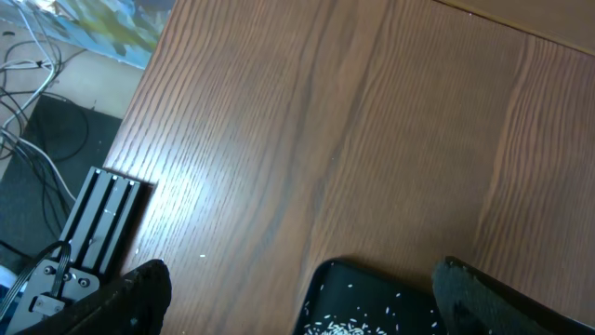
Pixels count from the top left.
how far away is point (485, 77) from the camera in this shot Roughly 34.0 cm.
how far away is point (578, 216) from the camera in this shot Roughly 32.2 cm.
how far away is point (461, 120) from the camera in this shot Roughly 33.1 cm.
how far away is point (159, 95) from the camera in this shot Roughly 32.0 cm.
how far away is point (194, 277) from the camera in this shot Roughly 29.8 cm.
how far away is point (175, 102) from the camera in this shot Roughly 32.2 cm.
